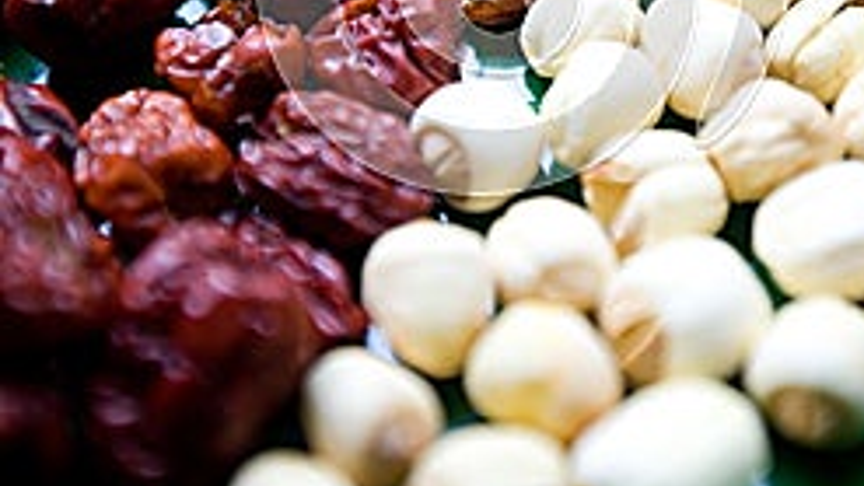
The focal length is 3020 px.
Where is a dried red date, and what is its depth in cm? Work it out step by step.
Pixel: (211, 347)
Edges: (113, 473), (295, 243)
Size in the image = √((295 − 113)² + (473 − 243)²) = 293 px
Real size ≈ 2.0 cm
Depth = focal length × real size / size in the image = 3020 × 2.0 / 293 = 20.6 cm
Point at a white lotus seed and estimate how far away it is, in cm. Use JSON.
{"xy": [669, 473], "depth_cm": 20.6}
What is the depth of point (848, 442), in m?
0.216
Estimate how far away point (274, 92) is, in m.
0.240
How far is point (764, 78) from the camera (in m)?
0.240
